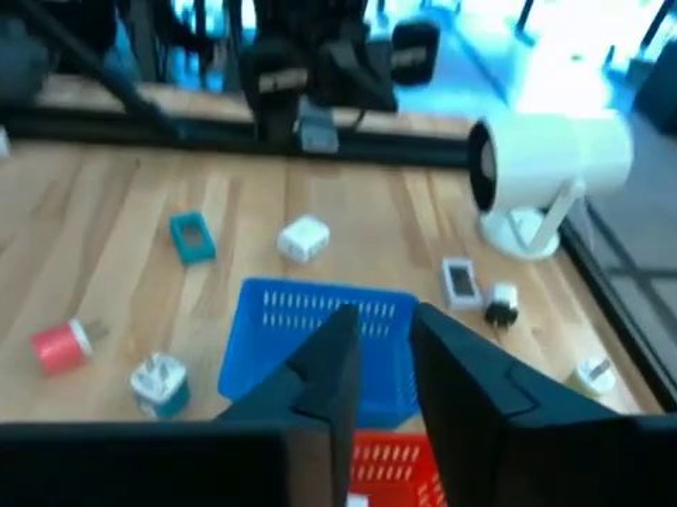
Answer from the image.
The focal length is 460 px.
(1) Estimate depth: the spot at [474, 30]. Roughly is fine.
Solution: 3.7 m
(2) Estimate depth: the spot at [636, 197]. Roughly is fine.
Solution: 2.3 m
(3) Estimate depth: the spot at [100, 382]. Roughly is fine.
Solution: 0.4 m
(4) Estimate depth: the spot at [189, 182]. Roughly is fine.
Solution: 0.6 m
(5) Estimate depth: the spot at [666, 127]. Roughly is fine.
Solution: 2.8 m
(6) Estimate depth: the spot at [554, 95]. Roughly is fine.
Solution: 3.0 m
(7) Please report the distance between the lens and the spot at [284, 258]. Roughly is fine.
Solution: 0.5 m
